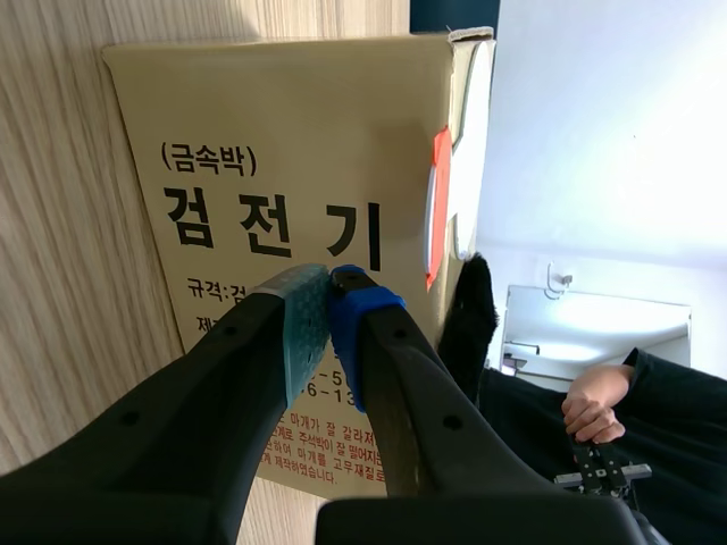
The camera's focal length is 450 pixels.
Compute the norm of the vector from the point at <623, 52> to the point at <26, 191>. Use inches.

57.1in

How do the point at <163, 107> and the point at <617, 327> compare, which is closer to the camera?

the point at <163, 107>

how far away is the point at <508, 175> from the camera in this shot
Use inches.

73.6in

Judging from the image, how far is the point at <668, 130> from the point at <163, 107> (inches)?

67.3in

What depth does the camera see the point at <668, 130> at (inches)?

56.3in

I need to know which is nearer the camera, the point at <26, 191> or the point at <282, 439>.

the point at <26, 191>

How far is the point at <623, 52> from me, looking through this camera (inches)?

47.1in

